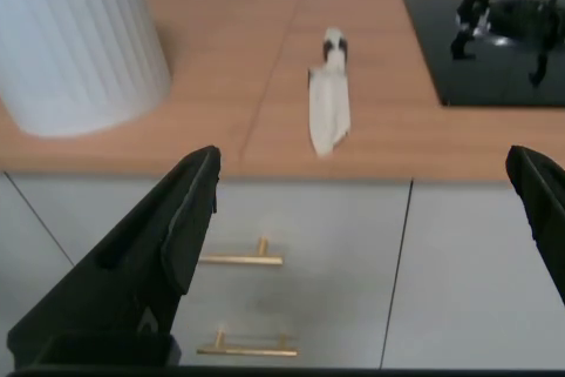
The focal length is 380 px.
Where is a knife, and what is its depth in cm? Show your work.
Position in the image: (329, 102)
Endpoints: (309, 92), (349, 91)
Span in pixels = √((349 − 309)² + (92 − 91)²) = 40 px
Physical span ≈ 4.2 cm
Distance from the camera = focal length × physical span ÷ span in pixels = 380 × 4.2 ÷ 40 = 39.9 cm
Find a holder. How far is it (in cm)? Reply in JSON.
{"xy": [65, 35], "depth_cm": 30.9}
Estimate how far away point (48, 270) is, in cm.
48.4
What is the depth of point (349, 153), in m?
0.35
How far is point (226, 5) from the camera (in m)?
0.67
